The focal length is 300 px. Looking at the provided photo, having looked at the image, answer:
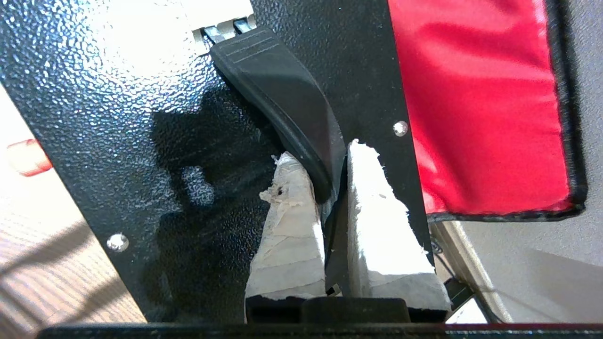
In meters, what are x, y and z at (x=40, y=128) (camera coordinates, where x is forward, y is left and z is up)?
(0.103, 0.090, 0.015)

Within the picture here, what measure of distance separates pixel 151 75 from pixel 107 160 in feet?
0.118

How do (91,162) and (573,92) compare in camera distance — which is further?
(573,92)

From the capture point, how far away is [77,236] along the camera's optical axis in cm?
41.0

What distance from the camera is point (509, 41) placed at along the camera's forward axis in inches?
7.99

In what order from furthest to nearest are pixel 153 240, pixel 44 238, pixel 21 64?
pixel 44 238, pixel 153 240, pixel 21 64

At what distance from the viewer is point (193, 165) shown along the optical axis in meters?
0.126

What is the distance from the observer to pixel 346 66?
141 millimetres

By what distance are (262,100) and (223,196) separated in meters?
0.051

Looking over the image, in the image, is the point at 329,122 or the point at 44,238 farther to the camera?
the point at 44,238

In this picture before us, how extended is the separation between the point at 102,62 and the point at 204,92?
35 mm

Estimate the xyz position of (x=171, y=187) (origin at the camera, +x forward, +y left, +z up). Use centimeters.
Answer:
(12.5, 5.4, -0.6)

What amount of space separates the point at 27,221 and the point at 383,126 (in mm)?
473

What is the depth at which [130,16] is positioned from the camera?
4.18 inches

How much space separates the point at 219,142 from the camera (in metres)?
0.128

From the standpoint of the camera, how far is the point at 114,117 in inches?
4.34

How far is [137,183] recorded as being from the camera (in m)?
0.119

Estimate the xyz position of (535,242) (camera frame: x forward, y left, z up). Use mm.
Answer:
(315, -242, -74)

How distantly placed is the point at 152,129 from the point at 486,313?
622 mm

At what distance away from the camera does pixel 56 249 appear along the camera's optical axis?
1.326 feet

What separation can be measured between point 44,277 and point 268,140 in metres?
0.451

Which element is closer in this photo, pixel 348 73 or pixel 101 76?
pixel 101 76

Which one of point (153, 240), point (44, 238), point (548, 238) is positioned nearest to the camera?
point (153, 240)
